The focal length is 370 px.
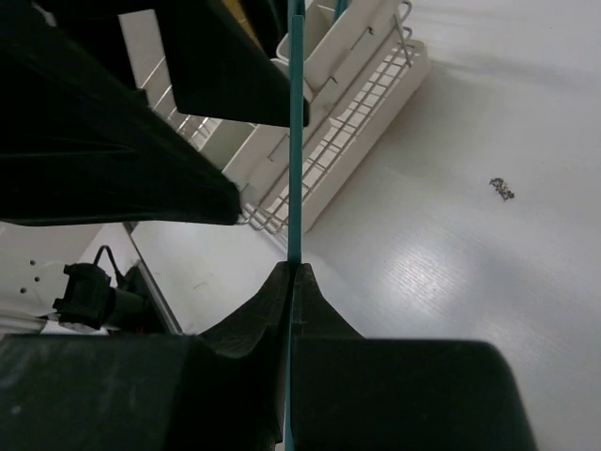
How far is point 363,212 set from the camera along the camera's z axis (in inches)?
17.45

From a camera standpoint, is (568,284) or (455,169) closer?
(568,284)

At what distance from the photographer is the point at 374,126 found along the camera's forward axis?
44.0 cm

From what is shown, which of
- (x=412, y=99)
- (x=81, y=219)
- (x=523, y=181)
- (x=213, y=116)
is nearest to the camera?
(x=81, y=219)

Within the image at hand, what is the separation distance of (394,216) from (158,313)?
0.40 metres

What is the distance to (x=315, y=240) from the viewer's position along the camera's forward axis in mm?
469

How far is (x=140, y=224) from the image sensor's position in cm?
73.0

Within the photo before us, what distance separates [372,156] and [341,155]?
58mm

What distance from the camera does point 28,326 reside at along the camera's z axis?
0.71 m

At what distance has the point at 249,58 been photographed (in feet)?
0.56

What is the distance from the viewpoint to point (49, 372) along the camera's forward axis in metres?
0.03

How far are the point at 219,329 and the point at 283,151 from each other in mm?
300

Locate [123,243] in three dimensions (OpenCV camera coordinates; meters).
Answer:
(-0.369, 0.042, 0.729)

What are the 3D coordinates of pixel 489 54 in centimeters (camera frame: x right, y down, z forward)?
(21.4, -19.8, 43.1)

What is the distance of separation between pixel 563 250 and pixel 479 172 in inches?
4.38

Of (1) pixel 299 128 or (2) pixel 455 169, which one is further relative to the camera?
(2) pixel 455 169

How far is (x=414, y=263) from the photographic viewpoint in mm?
384

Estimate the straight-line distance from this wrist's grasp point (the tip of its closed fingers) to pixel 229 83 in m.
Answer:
0.10

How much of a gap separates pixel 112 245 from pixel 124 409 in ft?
2.68

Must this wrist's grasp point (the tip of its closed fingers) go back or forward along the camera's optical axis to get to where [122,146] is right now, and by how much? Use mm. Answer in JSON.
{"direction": "back", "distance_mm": 40}

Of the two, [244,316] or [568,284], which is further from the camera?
[568,284]

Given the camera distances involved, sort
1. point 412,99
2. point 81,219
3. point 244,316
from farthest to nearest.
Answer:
point 412,99
point 81,219
point 244,316

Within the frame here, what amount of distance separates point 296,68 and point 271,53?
1.326 ft

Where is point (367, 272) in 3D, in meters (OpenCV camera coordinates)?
(0.065, 0.055, 0.410)

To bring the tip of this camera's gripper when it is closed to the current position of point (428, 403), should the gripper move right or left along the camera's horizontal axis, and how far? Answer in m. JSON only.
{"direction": "right", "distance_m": 0.016}

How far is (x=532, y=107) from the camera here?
1.237 feet

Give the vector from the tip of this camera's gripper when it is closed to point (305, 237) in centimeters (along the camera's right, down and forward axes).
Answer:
(0.2, 0.0, 33.0)
